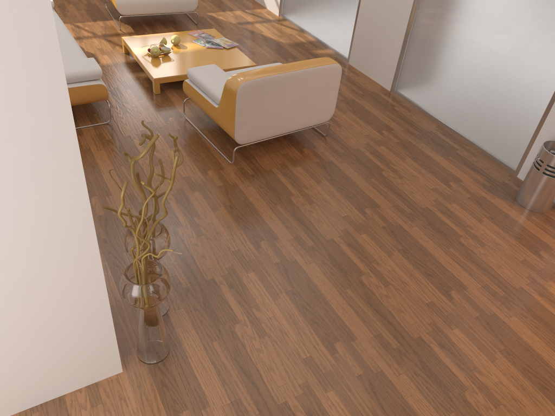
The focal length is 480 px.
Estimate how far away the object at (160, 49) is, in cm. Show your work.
Edges: (141, 47), (172, 51)
Real size ≈ 29.7 cm
Size in pixels = √((172 - 141)² + (51 - 47)²) = 31 px
Distance = focal length × real size / size in pixels = 480 × 29.7 / 31 = 459.9 cm
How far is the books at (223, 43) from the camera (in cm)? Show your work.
Edges: (211, 39), (238, 44)
Real size ≈ 27.5 cm
Size in pixels = √((238 - 211)² + (44 - 39)²) = 27 px
Distance = focal length × real size / size in pixels = 480 × 27.5 / 27 = 488.9 cm
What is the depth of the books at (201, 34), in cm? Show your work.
Edges: (188, 33), (214, 37)
Real size ≈ 27.9 cm
Size in pixels = √((214 - 188)² + (37 - 33)²) = 26 px
Distance = focal length × real size / size in pixels = 480 × 27.9 / 26 = 515.1 cm
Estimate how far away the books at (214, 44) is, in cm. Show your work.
Edges: (206, 46), (223, 47)
Real size ≈ 17.9 cm
Size in pixels = √((223 - 206)² + (47 - 46)²) = 17 px
Distance = focal length × real size / size in pixels = 480 × 17.9 / 17 = 505.4 cm
